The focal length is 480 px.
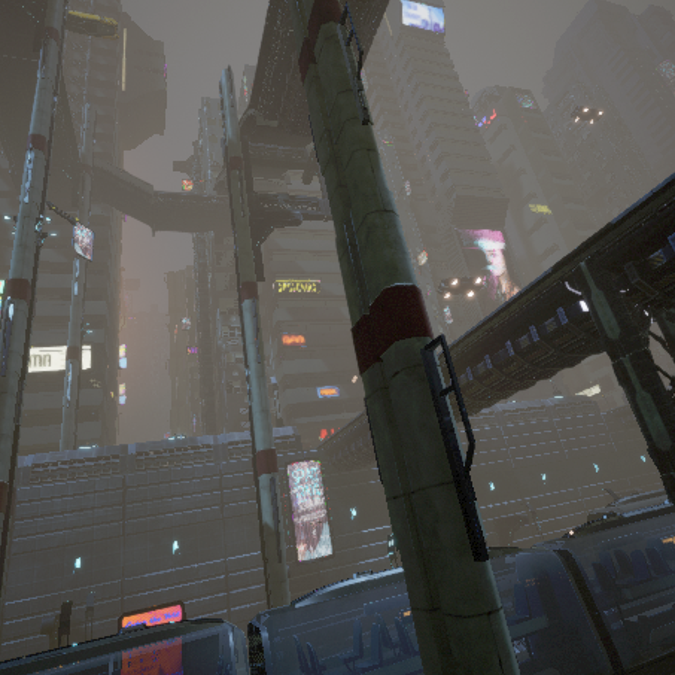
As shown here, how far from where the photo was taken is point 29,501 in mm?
29974

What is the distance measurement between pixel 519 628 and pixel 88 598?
894 inches

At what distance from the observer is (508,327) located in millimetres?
16725

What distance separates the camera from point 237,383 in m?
48.3

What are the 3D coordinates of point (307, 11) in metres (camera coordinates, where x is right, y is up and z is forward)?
(-0.86, 9.42, 13.05)

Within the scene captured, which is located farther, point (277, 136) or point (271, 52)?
point (277, 136)

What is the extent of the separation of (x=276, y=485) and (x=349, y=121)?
16741 millimetres

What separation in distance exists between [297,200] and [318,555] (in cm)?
2410

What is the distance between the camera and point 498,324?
17.9 meters

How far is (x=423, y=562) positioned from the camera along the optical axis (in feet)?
28.1

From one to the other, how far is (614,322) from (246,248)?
63.7 ft

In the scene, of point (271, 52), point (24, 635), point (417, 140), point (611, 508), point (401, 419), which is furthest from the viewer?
point (417, 140)

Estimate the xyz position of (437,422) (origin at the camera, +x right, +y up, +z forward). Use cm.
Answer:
(170, -140, 820)

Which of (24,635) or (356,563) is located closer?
(24,635)

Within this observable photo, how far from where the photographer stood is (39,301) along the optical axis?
45.8 m

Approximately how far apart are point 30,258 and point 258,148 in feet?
59.5

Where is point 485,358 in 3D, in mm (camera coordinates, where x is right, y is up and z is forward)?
(5647, -723, 18232)

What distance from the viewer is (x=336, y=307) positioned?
53.5 metres

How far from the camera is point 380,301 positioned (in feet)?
30.5

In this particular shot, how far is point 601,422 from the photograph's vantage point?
46313 millimetres

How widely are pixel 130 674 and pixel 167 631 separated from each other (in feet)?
77.7

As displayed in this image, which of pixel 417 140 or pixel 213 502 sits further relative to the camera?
pixel 417 140

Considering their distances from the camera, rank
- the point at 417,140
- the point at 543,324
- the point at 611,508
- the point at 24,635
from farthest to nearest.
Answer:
the point at 417,140 > the point at 611,508 > the point at 24,635 > the point at 543,324
